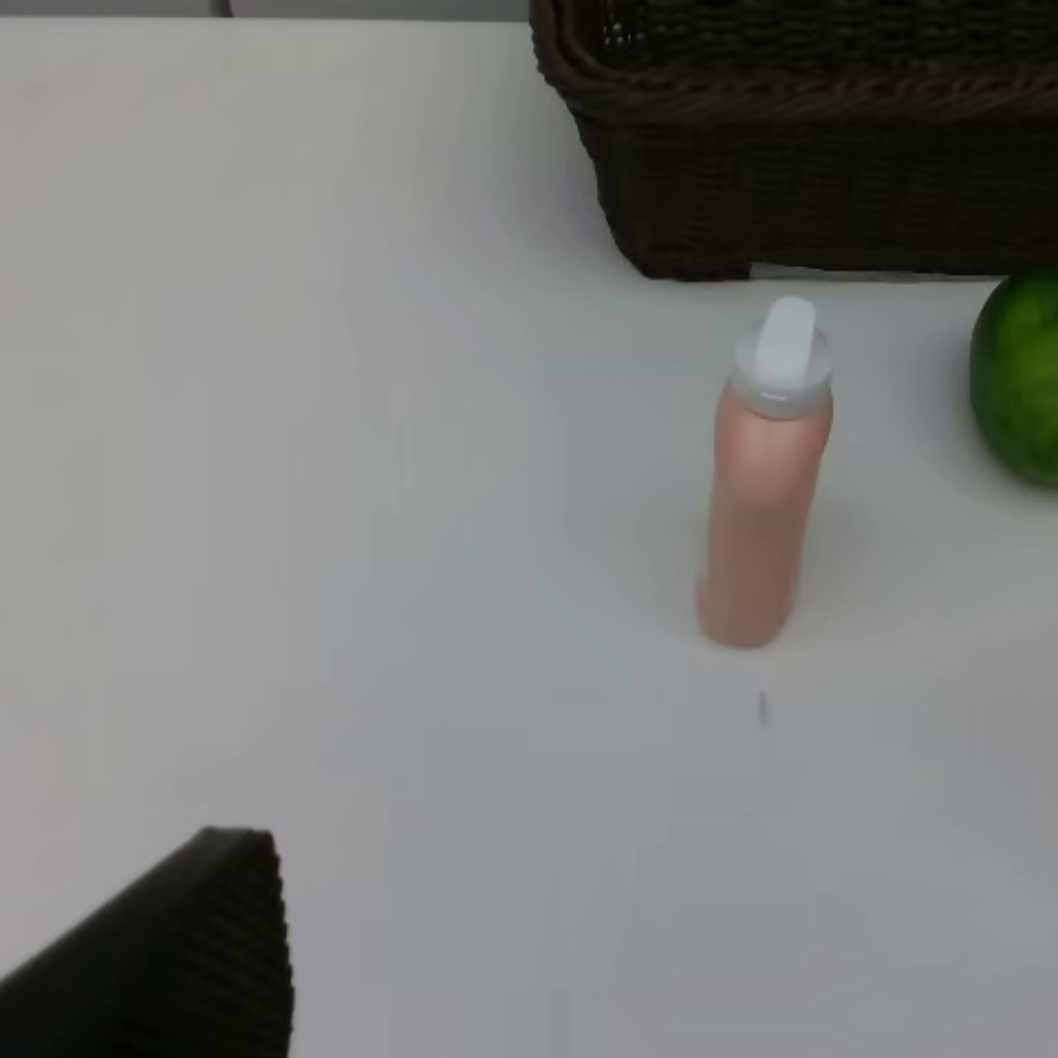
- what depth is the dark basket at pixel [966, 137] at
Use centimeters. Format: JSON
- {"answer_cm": 47.4}
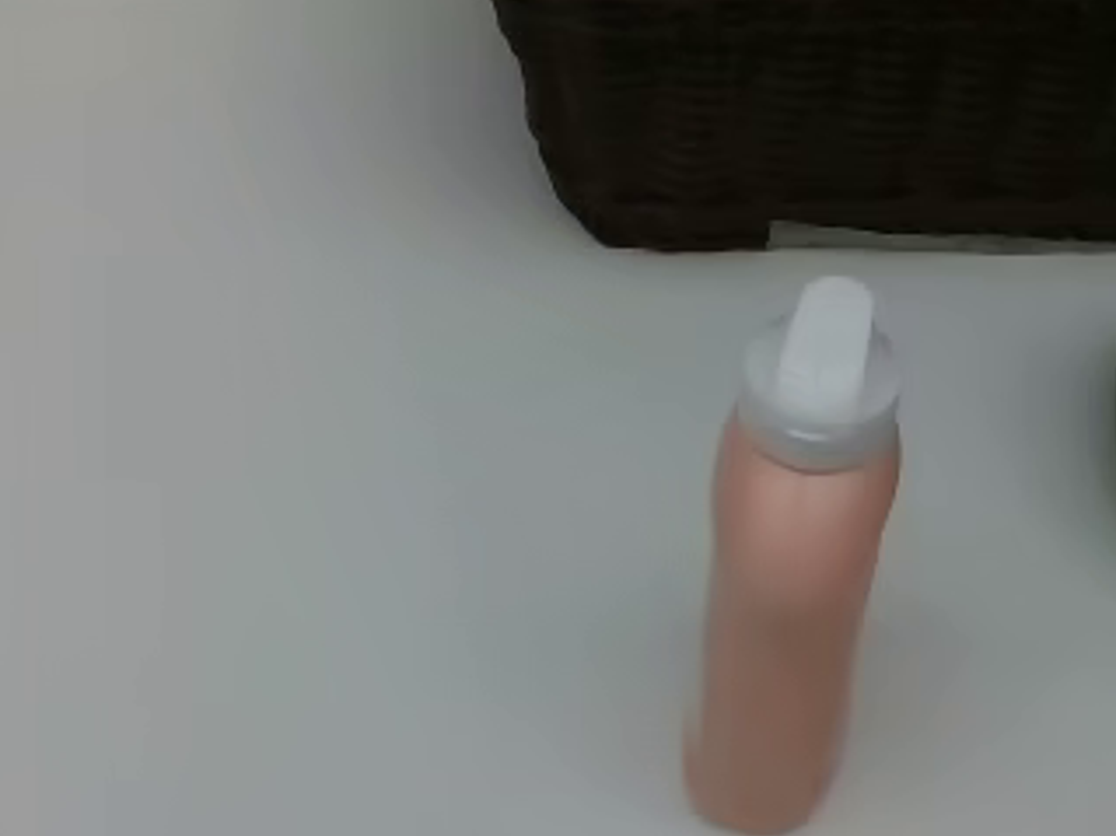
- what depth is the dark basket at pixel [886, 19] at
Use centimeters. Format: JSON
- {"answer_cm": 46.9}
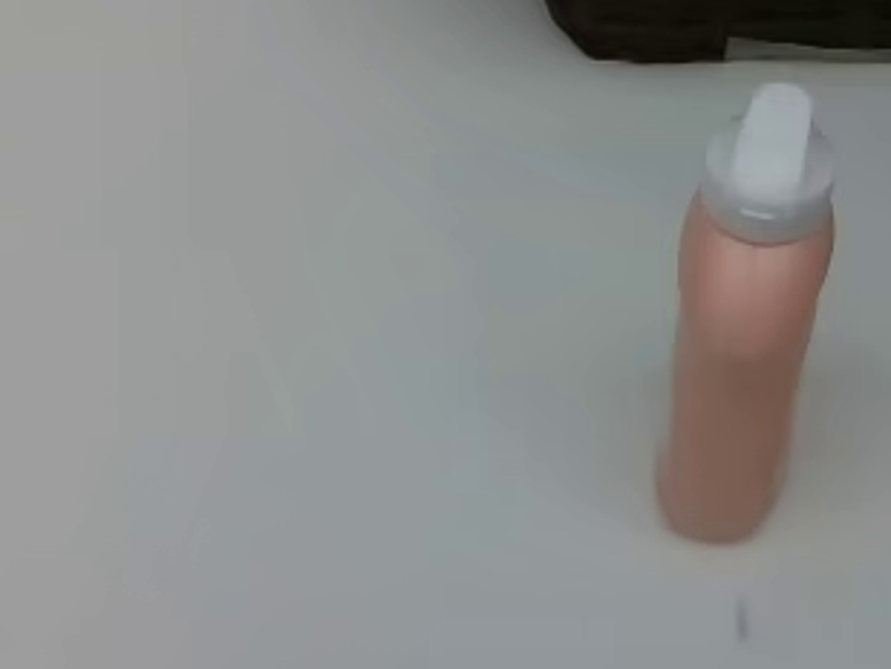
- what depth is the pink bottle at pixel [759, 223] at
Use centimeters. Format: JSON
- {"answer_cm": 35.1}
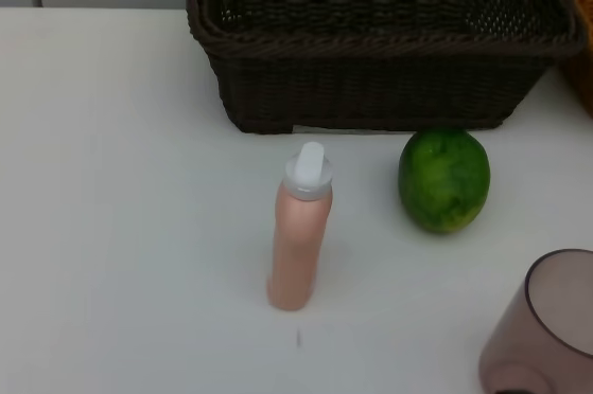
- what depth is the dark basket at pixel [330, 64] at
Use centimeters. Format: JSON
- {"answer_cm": 46.9}
